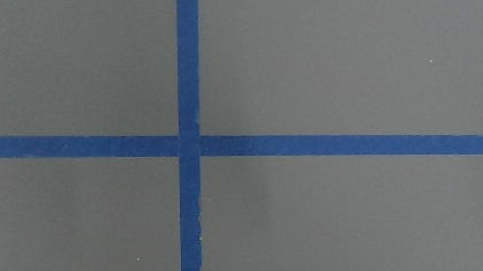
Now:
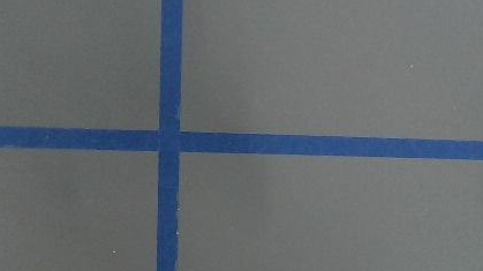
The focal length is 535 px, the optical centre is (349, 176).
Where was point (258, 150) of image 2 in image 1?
[279, 152]
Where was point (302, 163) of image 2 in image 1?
[324, 163]
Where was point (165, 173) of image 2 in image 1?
[186, 178]
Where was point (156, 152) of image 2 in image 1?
[176, 157]
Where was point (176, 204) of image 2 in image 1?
[199, 209]
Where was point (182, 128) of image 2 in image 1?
[202, 132]
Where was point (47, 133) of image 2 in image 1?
[66, 141]
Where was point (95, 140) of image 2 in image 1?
[114, 147]
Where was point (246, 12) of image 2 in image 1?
[262, 12]
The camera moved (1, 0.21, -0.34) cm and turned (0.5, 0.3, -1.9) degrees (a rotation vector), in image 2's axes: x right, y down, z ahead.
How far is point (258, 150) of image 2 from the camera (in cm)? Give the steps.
Match in image 1: (279, 152)
Lens distortion: small
Corrected for the turn = (279, 152) rotated by (-0.5, -0.3, 1.9) degrees = (277, 154)
Disparity in x = 277 - 258 = 19 px
Pixels from centre = 277 - 349 = -72 px
Depth = (focal length * move right - pixels from centre * move ahead) / disparity = (535 * 1 - (-72) * (-0.34)) / 19 = (535 - 24.48) / 19 = 510.52 / 19 = 26.9 cm
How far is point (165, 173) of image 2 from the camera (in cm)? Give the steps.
Match in image 1: (186, 178)
Lens distortion: small
Corrected for the turn = (186, 178) rotated by (-0.5, -0.3, 1.9) degrees = (183, 177)
Disparity in x = 183 - 165 = 18 px
Pixels from centre = 183 - 349 = -166 px
Depth = (focal length * move right - pixels from centre * move ahead) / disparity = (535 * 1 - (-166) * (-0.34)) / 18 = (535 - 56.44) / 18 = 478.56 / 18 = 26.6 cm
